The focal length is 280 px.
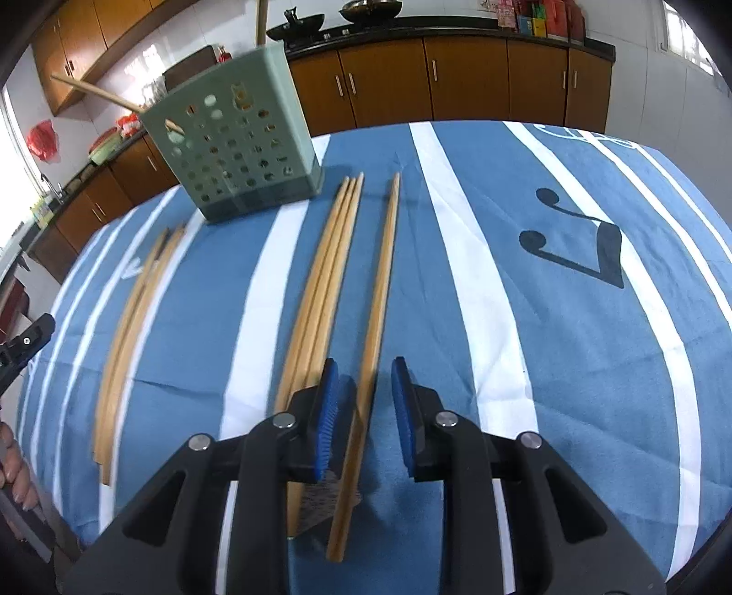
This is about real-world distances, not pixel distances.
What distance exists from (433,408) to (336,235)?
13.9 cm

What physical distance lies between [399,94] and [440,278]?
129.6cm

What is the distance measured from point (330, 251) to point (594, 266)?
0.597ft

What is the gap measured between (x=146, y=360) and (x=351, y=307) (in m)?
0.17

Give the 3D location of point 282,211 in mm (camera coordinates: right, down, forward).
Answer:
(-74, -78, 236)

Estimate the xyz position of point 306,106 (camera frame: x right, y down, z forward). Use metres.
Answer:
(-0.275, -0.897, 1.076)

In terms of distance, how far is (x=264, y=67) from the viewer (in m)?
0.14

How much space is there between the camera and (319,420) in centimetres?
8.0

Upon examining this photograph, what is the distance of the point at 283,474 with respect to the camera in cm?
6.1

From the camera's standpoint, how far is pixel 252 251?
0.688 ft

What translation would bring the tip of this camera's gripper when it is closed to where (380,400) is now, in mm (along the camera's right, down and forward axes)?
(6, 11, -4)

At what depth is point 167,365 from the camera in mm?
159

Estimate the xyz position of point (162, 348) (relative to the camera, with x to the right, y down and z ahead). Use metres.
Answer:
(-0.152, 0.037, 0.170)

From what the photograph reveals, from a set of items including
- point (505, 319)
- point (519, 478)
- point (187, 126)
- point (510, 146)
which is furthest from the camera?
point (510, 146)

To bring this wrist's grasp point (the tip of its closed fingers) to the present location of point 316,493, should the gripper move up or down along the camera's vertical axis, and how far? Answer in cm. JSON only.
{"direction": "down", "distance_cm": 5.1}

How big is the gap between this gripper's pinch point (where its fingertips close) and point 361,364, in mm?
9

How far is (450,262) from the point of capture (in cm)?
16.5

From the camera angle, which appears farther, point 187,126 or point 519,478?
point 187,126

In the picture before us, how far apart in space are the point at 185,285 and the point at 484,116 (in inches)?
59.05

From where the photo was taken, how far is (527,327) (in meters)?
0.13

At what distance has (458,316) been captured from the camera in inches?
5.62

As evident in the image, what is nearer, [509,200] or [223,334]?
[223,334]

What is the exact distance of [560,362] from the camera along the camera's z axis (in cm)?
11.5

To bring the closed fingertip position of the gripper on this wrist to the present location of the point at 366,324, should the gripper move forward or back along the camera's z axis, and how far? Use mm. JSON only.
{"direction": "forward", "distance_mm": 22}

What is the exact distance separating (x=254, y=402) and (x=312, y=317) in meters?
0.06

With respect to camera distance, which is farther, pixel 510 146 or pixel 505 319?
pixel 510 146

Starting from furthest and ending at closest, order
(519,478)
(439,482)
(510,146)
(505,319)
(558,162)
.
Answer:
(510,146), (558,162), (505,319), (439,482), (519,478)
